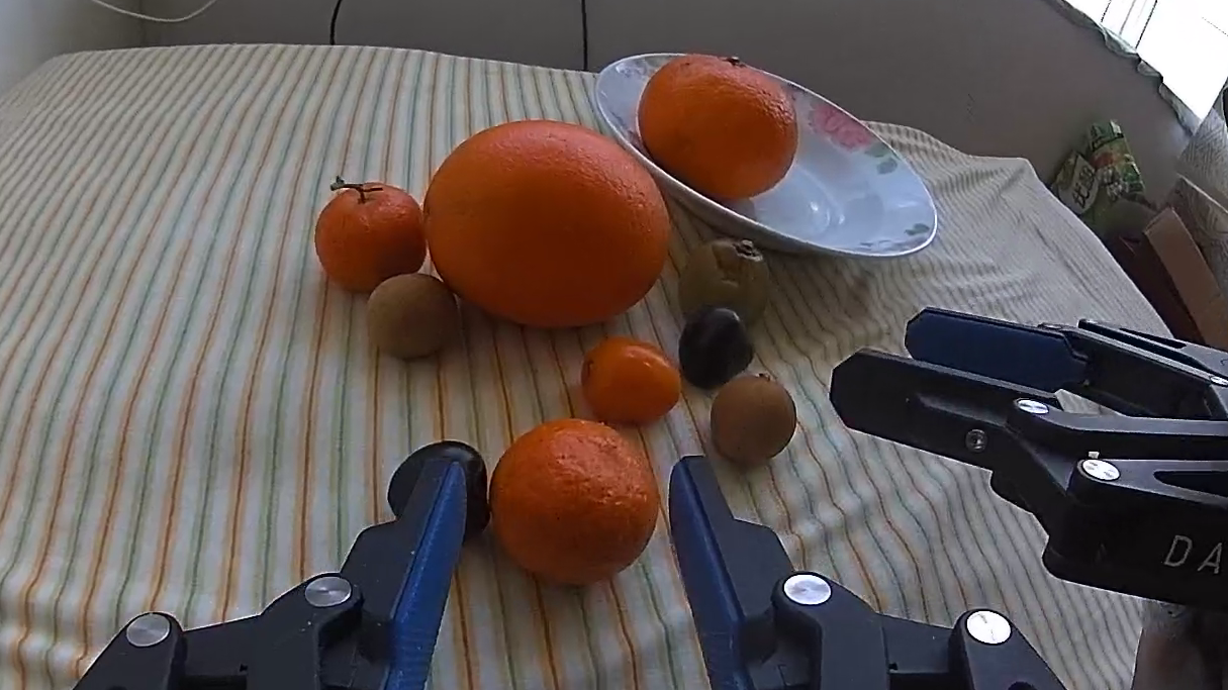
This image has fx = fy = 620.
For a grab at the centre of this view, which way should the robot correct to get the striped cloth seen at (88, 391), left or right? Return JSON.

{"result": "left"}

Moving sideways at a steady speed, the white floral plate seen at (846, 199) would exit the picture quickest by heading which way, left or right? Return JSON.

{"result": "right"}

